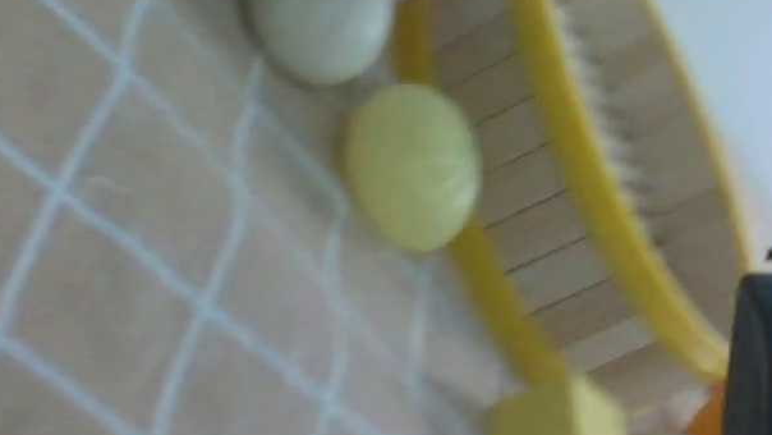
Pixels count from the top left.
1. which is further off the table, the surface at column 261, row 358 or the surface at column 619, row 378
The surface at column 619, row 378
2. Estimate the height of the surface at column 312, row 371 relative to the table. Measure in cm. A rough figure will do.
0 centimetres
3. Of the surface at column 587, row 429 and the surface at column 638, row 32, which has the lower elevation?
The surface at column 587, row 429
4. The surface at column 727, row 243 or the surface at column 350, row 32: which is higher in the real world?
The surface at column 727, row 243
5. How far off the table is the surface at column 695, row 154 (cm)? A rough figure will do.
5 centimetres
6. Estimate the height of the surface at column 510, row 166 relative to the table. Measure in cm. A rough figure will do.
3 centimetres
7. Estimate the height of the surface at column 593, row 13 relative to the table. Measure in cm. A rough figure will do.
4 centimetres
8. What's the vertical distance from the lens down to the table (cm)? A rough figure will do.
18 centimetres
